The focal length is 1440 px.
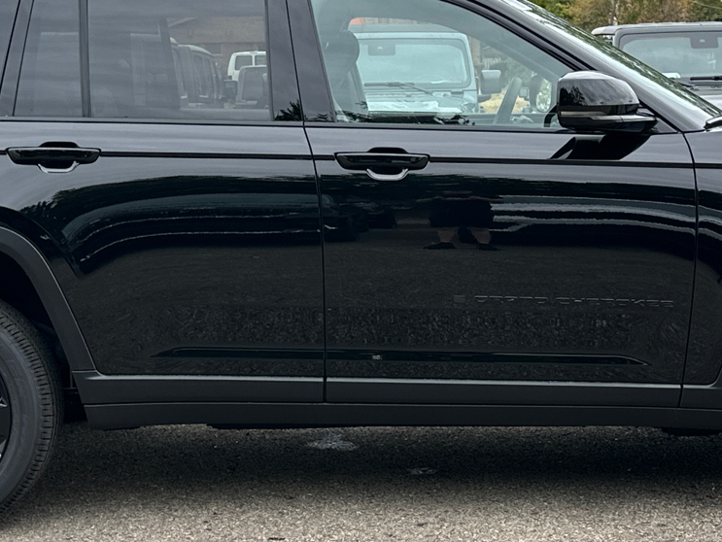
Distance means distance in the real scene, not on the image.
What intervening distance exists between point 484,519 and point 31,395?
1.53 m

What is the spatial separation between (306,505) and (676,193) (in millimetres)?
1666

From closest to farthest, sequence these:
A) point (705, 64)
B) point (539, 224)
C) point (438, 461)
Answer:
1. point (539, 224)
2. point (438, 461)
3. point (705, 64)

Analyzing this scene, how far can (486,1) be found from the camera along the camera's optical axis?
467 cm

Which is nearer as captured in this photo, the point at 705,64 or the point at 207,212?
the point at 207,212

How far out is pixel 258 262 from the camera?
15.0ft

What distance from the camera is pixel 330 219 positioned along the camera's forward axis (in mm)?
4524

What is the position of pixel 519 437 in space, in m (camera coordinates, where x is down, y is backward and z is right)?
(0.68, -5.91, 0.65)

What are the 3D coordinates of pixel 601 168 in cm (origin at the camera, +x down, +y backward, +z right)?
(-32, -450, 75)

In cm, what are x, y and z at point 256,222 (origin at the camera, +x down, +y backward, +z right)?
(-15, -455, -33)

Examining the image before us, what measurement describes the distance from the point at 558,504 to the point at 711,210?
118cm

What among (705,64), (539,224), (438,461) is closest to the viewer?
(539,224)

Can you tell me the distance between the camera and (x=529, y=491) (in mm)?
5119

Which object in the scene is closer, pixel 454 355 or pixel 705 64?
pixel 454 355

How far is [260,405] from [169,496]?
717 mm

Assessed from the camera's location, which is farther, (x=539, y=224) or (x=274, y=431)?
(x=274, y=431)

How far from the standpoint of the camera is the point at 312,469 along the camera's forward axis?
5.50 m

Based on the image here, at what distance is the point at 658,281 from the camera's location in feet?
14.8

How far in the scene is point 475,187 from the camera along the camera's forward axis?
14.7 feet

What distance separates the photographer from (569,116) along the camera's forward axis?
14.7 ft

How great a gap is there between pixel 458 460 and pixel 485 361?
109cm

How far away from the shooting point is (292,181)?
4.53 metres

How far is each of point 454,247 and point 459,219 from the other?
9 cm
